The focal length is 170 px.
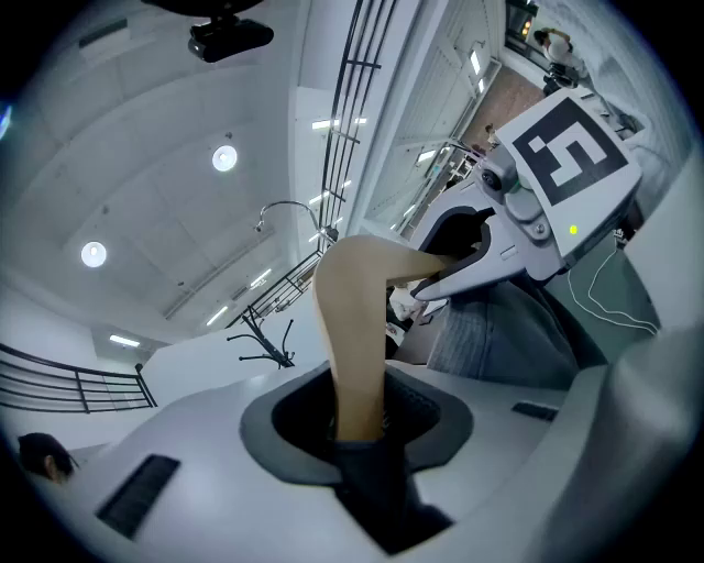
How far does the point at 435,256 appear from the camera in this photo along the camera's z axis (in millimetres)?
142

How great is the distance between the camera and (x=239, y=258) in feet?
17.639

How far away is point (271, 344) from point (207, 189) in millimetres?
4586

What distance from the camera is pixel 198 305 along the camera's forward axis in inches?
190.05

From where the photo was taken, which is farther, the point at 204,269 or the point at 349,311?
the point at 204,269

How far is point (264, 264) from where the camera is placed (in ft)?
21.672

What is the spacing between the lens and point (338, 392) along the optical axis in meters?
0.080

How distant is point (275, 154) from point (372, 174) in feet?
9.734

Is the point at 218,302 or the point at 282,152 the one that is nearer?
the point at 282,152

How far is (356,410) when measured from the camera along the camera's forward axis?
80mm

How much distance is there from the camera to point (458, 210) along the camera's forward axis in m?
0.131

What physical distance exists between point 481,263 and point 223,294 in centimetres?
762.9

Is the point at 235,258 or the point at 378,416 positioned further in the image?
the point at 235,258

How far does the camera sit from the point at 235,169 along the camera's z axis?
3.216m

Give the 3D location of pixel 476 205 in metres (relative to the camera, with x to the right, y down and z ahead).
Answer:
(0.108, -0.067, 0.116)

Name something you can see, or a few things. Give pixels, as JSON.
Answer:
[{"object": "thin metal hook", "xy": [314, 219]}]

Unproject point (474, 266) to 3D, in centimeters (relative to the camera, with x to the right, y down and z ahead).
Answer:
(9.9, -1.3, 11.6)

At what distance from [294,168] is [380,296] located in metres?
5.659
